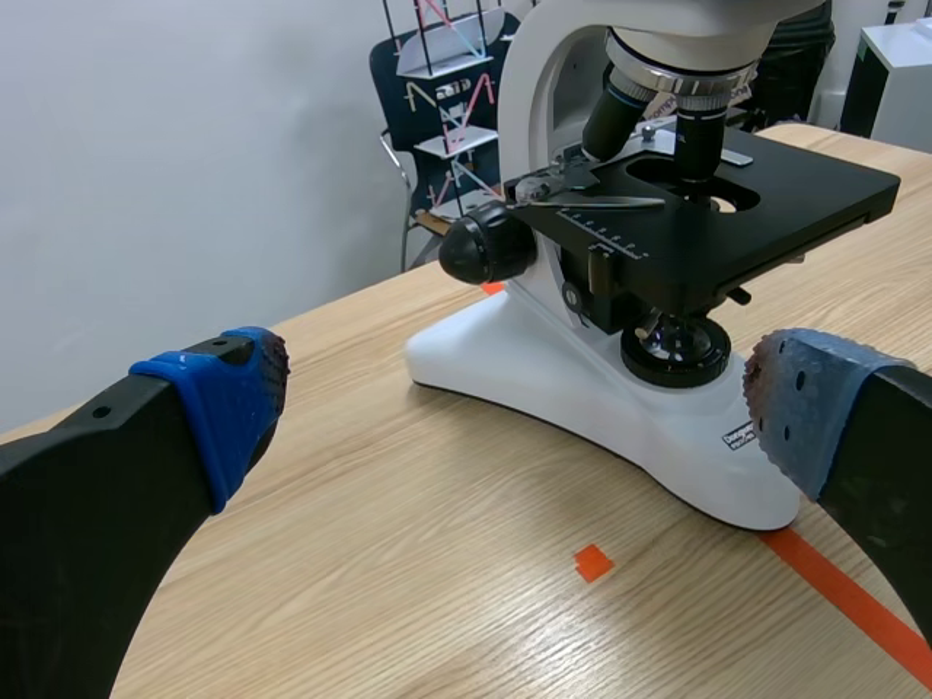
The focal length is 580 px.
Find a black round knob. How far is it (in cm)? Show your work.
Position in the image: (490, 246)
Edges: (467, 216), (504, 278)
Apparent span = sqrt((504 - 467)^2 + (278 - 216)^2) = 72 px
Physical span: about 4.8 cm
Depth = focal length * physical span / apparent span = 580 * 4.8 / 72 = 38.7 cm
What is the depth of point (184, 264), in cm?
126.4
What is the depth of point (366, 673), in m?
0.308
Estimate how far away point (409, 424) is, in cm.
45.0
